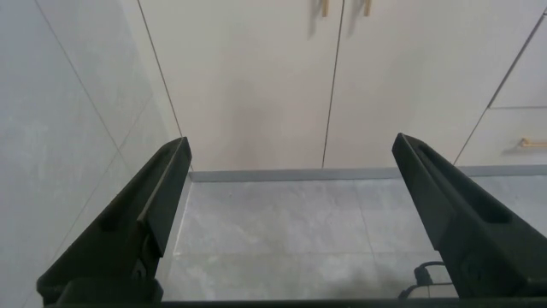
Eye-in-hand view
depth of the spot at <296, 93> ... 26.0 inches
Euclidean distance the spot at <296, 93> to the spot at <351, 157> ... 11.2 inches
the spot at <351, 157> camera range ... 32.3 inches
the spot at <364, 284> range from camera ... 27.5 inches
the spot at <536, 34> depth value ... 22.8 inches
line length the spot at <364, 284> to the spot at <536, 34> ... 26.7 inches
